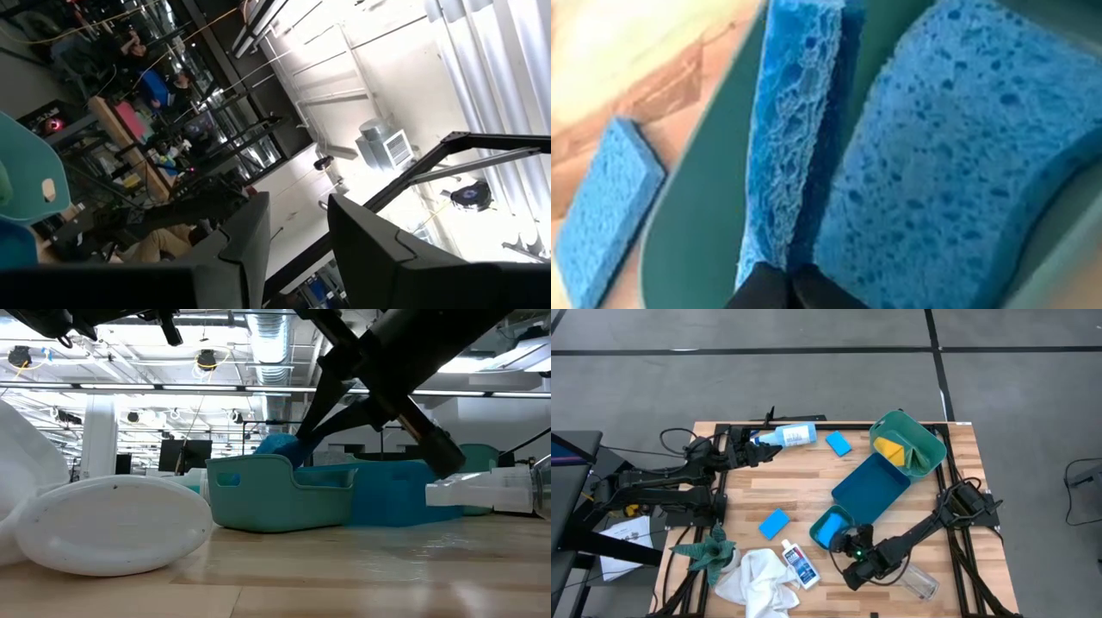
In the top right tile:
Let me know the depth of point (1062, 190). Use cm.
Answer: around 16 cm
Let me know the depth of the larger blue sponge at (975, 154). Use cm.
Answer: around 16 cm
Let me know the depth of point (911, 221). Use cm.
Answer: around 17 cm
